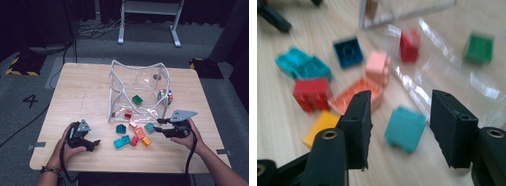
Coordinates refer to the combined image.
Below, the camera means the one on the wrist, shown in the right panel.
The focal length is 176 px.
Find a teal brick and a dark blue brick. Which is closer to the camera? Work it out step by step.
Teal brick: at (404, 128), depth ≈ 15.7 cm
Dark blue brick: at (349, 51), depth ≈ 22.8 cm
Compare the depths: 15.7 < 22.8
Closer: teal brick
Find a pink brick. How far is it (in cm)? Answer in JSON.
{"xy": [377, 66], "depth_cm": 19.1}
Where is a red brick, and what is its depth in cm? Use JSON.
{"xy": [312, 93], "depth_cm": 16.8}
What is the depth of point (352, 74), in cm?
22.5
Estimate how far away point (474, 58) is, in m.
0.23
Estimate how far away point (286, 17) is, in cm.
29.8
